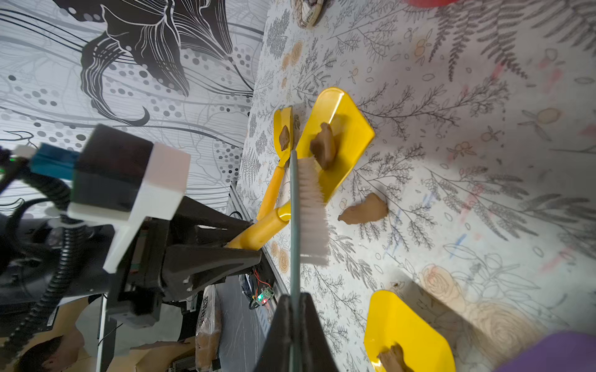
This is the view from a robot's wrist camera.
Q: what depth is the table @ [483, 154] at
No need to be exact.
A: Its depth is about 146 mm.
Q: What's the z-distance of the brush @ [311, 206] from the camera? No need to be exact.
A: Somewhere near 122 mm.
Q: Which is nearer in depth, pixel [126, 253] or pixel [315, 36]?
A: The closer one is pixel [126, 253].
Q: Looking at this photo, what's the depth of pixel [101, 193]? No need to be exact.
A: Its depth is about 103 mm.
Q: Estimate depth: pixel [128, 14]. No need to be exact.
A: 465 mm or so.
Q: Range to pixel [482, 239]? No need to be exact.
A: Approximately 143 mm.
